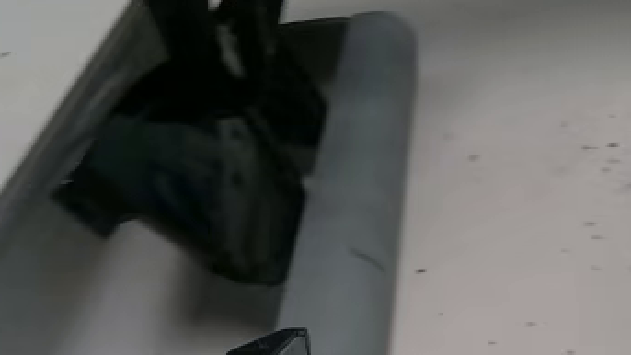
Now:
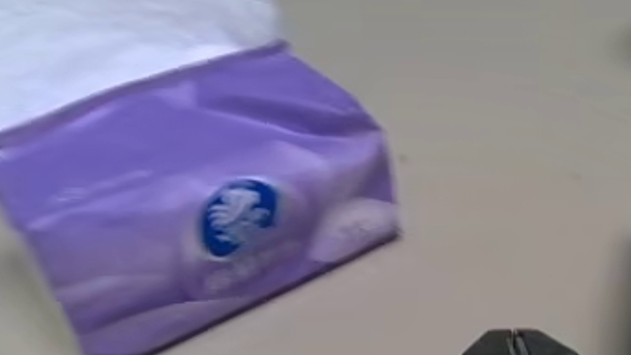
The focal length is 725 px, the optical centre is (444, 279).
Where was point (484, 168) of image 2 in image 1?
[77, 50]
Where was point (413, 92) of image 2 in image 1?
out of view
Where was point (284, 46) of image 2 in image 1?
out of view
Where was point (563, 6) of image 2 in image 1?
out of view
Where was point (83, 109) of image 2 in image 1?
out of view
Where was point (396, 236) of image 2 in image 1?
out of view
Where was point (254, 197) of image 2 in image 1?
out of view
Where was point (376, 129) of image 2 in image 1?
out of view
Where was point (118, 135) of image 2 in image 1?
out of view
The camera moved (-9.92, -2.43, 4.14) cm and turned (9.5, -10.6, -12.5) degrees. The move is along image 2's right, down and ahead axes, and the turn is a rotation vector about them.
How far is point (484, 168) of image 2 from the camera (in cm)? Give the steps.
In image 1: (77, 50)
Lens distortion: small
Corrected for the turn = (77, 50) rotated by (-9.5, 10.6, 12.5) degrees = (282, 135)
Disparity in x = 282 - 484 = -202 px
Pixels from centre = 282 - 444 = -162 px
Depth = (focal length × move right - pixels from centre × move ahead) / disparity = (725 × (-9.92) - (-162) × 4.14) / (-202) = (-7192 - (-670.68)) / (-202) = -6521.32 / (-202) = 32.3 cm
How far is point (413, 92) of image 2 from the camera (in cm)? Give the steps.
In image 1: out of view, so can't triangulate
Depth ≈ 39.4 cm
